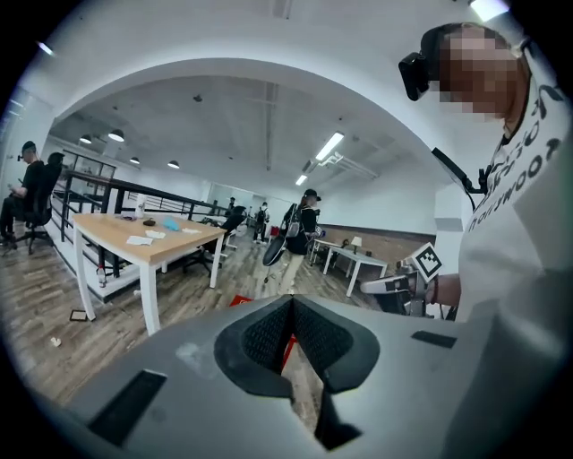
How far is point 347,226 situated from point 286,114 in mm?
3438

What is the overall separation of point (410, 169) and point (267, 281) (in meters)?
3.410

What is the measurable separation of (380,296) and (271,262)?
1.522m

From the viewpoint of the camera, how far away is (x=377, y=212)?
285.1 cm

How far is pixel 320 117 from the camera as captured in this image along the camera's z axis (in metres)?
2.215

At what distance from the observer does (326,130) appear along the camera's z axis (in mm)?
2755

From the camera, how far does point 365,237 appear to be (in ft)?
10.433

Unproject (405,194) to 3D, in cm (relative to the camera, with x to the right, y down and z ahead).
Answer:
(225.4, -65.6, 214.5)

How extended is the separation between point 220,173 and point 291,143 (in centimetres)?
331.9

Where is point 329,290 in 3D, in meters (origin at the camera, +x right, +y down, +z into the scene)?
(0.738, 1.169, 2.363)

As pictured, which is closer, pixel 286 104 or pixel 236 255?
pixel 286 104

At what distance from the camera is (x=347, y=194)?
4271 mm

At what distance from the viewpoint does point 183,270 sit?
1.575 metres

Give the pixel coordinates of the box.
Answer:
[239,300]

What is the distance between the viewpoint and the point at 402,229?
2.112 m

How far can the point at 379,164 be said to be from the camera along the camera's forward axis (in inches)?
114.82

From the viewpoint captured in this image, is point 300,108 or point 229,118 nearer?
point 300,108

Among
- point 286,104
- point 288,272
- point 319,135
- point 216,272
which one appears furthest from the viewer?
point 319,135
